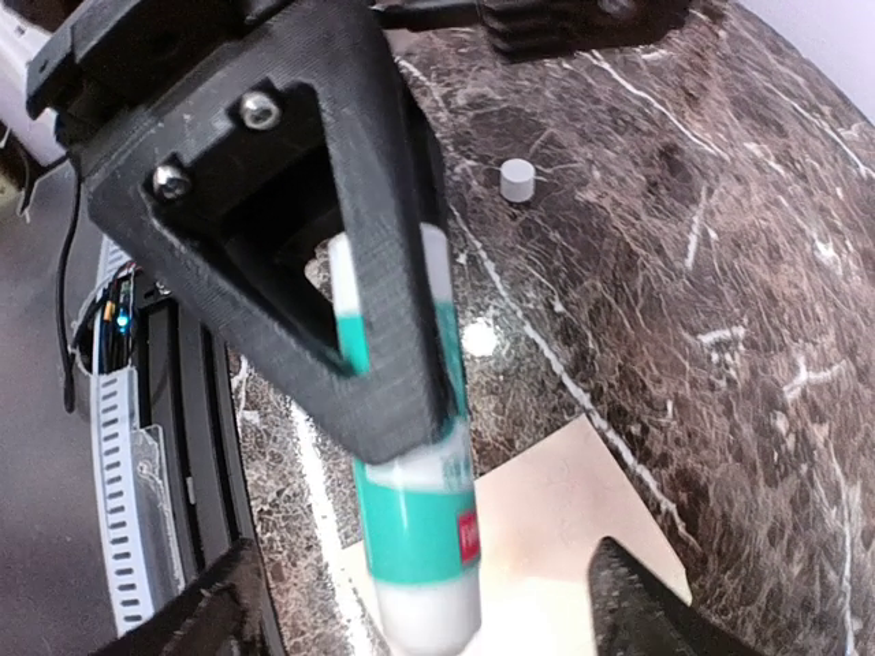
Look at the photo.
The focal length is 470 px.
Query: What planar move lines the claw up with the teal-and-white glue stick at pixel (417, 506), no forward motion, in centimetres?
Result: left by 0.2, up by 2.7
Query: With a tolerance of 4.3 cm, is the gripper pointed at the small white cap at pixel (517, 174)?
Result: no
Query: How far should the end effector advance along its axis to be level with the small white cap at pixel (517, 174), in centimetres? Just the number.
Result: 26.4
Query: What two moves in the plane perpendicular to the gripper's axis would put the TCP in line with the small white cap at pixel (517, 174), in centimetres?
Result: right by 6.3, up by 5.1
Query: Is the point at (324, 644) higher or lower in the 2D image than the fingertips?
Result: lower
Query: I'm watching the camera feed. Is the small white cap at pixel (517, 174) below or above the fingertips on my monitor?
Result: above
